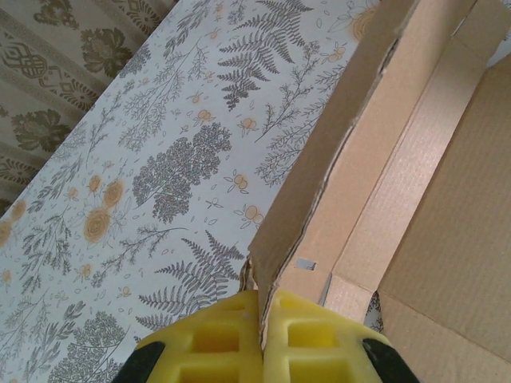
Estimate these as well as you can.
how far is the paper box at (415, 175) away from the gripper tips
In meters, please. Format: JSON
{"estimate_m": 0.166}
